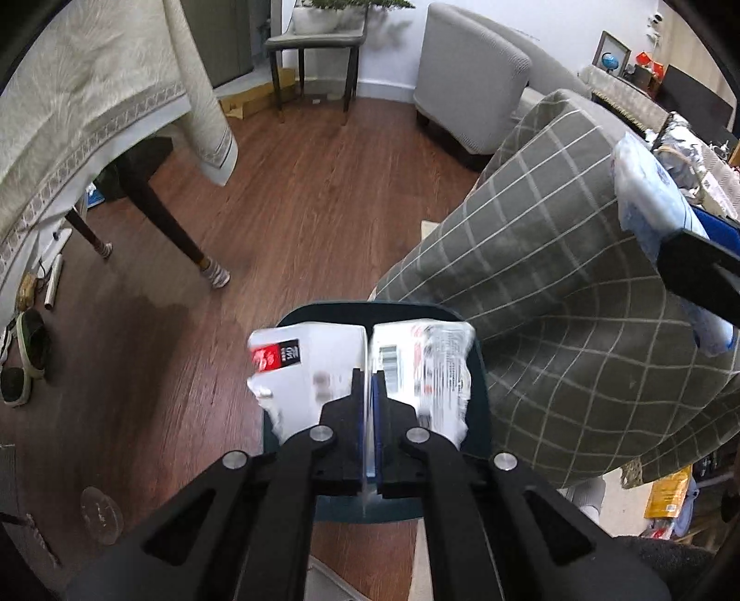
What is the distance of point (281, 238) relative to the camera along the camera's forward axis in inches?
28.00

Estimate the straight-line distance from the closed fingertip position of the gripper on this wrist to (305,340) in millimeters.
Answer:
34

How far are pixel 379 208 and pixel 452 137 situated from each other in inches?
27.04

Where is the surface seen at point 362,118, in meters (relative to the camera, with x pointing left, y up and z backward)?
(0.025, 0.884, -1.130)

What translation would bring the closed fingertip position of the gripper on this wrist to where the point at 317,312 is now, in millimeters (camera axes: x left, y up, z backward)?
(56, 28, -180)

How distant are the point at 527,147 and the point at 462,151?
1036 millimetres

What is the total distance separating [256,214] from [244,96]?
933mm

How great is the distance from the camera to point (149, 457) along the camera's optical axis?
1.324 feet

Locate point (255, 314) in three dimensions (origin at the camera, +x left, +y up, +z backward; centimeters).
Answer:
(24.8, -1.7, -59.9)

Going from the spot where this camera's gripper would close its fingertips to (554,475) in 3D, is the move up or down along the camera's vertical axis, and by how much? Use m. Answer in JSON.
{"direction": "down", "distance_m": 0.135}

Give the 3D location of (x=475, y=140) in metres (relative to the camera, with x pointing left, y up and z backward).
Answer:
(-0.385, 0.595, -0.841)

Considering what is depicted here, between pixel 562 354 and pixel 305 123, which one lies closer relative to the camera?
pixel 562 354

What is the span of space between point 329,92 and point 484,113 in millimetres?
997

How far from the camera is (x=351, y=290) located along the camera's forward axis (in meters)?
0.65

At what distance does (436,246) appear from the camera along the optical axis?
298 millimetres

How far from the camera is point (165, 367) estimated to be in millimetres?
509

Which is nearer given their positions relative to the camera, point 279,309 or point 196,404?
point 196,404

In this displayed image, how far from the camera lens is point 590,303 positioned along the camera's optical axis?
19.8cm

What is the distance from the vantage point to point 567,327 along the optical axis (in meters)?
0.23

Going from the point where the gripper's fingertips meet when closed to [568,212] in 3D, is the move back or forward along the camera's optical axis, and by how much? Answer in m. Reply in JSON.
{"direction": "forward", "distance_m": 0.035}

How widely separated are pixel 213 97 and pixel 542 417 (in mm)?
555

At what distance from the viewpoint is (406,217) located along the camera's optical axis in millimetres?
794

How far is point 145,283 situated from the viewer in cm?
60.5

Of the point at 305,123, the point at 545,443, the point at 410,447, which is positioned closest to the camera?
the point at 410,447

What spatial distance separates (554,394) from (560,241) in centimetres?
13.1

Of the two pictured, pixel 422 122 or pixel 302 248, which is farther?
pixel 422 122

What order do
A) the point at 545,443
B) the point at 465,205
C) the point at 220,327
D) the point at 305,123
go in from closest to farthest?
the point at 545,443 < the point at 465,205 < the point at 220,327 < the point at 305,123
